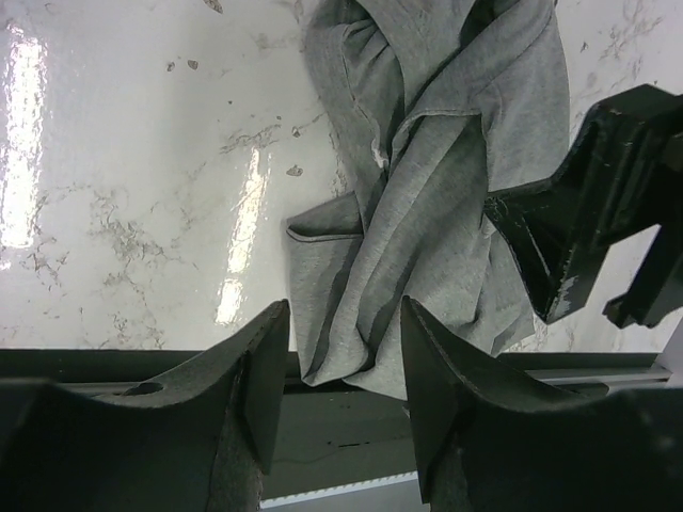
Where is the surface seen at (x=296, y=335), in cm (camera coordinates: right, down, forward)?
(-4.0, 6.1, 32.5)

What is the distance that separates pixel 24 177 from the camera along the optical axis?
214mm

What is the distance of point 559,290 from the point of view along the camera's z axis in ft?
0.543

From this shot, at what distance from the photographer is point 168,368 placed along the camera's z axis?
0.293 m

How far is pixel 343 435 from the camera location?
15.43 inches

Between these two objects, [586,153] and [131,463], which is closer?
[131,463]

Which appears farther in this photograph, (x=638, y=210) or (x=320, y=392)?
(x=320, y=392)

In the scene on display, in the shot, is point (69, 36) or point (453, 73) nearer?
point (69, 36)

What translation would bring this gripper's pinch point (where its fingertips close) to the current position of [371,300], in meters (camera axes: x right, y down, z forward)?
(0.020, 0.013, 0.162)

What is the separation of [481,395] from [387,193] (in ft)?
0.710

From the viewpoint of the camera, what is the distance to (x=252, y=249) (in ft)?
0.938

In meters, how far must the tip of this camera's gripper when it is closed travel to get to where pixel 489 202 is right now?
0.115

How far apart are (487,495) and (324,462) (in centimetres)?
36.7

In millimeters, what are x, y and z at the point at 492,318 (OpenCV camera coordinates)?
(112, 47, 323)

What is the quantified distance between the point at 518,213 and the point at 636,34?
306mm

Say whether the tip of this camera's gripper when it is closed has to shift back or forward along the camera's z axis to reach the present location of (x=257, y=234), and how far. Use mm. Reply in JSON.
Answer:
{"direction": "forward", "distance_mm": 134}

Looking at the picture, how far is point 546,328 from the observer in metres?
0.487

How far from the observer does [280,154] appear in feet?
0.884

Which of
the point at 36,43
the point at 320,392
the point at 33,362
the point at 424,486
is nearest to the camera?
the point at 424,486

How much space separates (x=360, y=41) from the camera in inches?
9.41

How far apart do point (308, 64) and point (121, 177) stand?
0.424ft

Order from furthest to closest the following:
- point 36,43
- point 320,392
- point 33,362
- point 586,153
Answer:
point 320,392
point 33,362
point 36,43
point 586,153

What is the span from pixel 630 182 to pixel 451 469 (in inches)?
3.96

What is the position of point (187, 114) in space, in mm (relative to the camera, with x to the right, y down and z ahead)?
(-91, -81, 237)

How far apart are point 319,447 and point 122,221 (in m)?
0.264

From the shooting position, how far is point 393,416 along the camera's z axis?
1.364ft

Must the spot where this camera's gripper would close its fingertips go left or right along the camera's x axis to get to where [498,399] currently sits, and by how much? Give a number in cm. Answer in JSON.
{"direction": "right", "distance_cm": 2.6}
